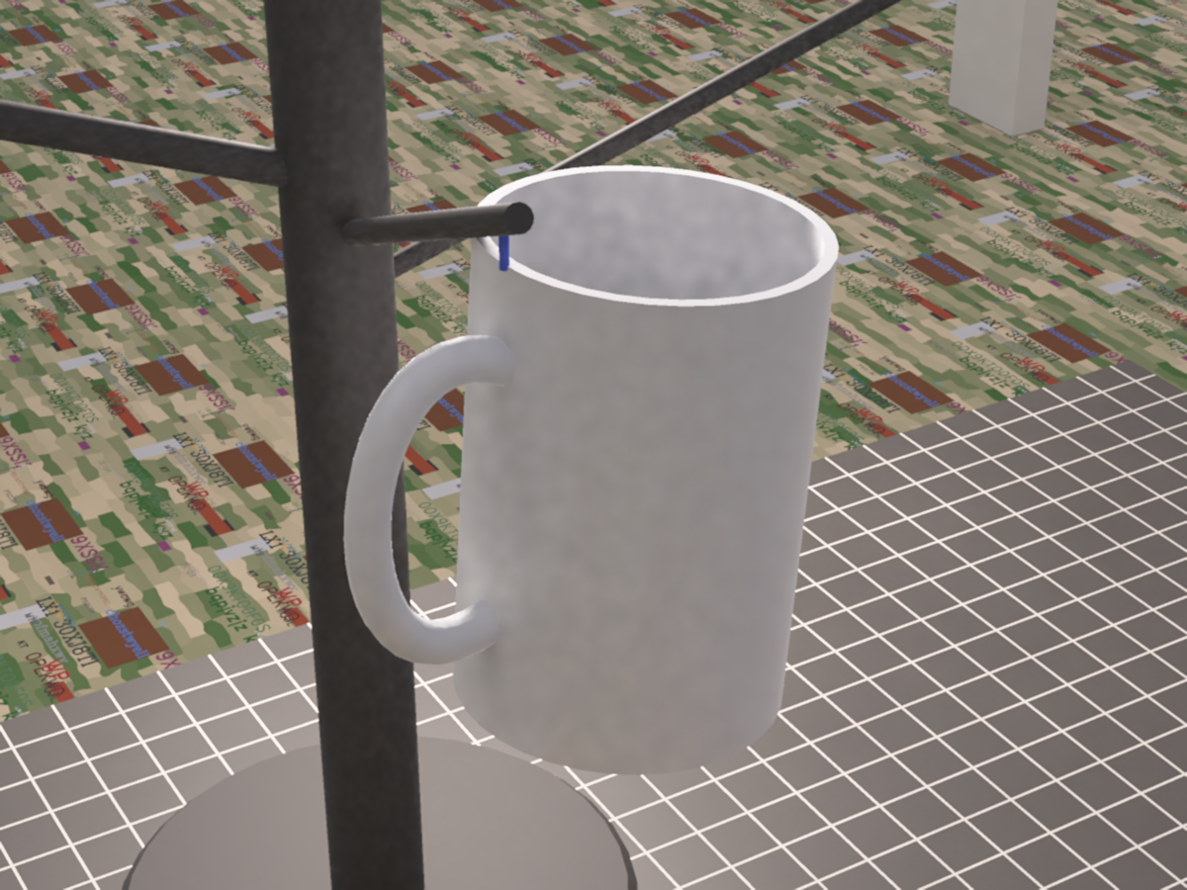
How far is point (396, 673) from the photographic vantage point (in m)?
0.625

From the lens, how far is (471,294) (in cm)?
48.4

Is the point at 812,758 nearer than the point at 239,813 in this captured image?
No

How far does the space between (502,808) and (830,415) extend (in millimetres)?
1676

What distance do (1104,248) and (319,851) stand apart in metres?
2.166

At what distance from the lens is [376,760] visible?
63.5 cm

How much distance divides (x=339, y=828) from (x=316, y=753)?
0.280 ft

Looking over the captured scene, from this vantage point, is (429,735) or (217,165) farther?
(429,735)

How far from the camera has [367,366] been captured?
0.573 meters

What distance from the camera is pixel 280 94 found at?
539mm

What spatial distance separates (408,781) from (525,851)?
0.206 ft

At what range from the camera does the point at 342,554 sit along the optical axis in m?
0.600

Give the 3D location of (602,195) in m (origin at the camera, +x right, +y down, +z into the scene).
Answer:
(0.002, -0.058, 0.519)

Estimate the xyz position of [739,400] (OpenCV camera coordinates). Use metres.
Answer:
(0.030, -0.009, 0.465)

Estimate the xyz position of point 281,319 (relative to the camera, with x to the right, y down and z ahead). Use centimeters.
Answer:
(-35.3, -14.2, 254.6)

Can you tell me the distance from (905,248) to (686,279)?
7.278ft

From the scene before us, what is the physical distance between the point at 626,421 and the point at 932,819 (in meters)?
0.310

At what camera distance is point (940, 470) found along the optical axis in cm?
91.6

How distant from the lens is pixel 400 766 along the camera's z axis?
2.102 feet

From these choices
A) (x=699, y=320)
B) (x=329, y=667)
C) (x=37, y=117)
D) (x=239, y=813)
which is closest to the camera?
(x=699, y=320)

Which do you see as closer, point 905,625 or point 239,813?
point 239,813

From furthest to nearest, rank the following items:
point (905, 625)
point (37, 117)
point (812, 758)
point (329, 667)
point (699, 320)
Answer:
1. point (905, 625)
2. point (812, 758)
3. point (329, 667)
4. point (37, 117)
5. point (699, 320)

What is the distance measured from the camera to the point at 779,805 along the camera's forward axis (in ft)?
2.404
